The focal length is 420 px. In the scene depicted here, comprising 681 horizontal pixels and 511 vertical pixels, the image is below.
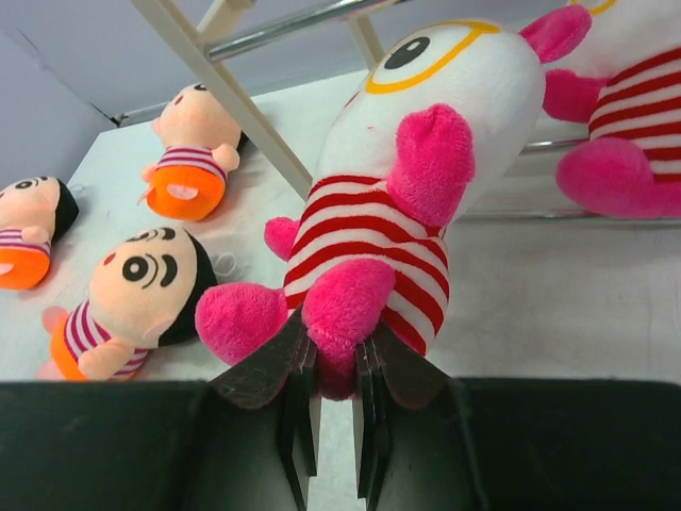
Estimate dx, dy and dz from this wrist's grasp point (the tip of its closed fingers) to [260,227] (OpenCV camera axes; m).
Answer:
(-0.077, -0.046, 0.281)

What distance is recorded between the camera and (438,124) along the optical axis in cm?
14.0

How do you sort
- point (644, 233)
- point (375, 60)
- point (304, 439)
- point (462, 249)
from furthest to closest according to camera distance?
point (375, 60)
point (462, 249)
point (644, 233)
point (304, 439)

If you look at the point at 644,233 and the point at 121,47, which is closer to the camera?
the point at 644,233

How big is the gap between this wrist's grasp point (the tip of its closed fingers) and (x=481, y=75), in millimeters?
100

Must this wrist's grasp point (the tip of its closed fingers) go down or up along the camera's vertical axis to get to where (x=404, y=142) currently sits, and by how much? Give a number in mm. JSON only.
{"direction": "up", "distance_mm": 58}

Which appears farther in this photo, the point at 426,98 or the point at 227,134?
the point at 227,134

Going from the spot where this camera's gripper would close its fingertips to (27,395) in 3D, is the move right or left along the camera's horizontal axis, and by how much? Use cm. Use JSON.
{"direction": "left", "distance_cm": 2.2}

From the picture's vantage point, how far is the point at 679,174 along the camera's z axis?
19.9 centimetres

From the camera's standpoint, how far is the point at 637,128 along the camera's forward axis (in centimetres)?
21.1

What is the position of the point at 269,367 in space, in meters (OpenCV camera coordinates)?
(-0.014, 0.023, 0.086)

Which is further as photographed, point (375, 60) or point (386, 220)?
point (375, 60)

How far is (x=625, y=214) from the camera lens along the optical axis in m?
0.218

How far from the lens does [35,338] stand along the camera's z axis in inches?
20.77

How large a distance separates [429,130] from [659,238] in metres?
0.201

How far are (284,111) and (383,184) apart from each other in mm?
405

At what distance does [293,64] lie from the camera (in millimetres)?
547

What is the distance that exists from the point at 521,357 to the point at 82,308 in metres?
0.364

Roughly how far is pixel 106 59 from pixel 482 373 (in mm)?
722

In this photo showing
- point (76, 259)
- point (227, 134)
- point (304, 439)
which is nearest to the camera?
point (304, 439)

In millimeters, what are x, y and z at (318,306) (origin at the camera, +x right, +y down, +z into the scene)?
(-5, 13, 108)

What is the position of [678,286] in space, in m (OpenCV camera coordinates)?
(0.193, 0.019, 0.235)

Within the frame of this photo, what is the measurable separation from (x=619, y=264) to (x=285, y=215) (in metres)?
0.284

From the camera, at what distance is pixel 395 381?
7.6 centimetres

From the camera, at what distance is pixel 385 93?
0.542ft

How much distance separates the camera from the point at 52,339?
1.234 feet

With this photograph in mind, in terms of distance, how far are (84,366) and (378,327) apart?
320 millimetres
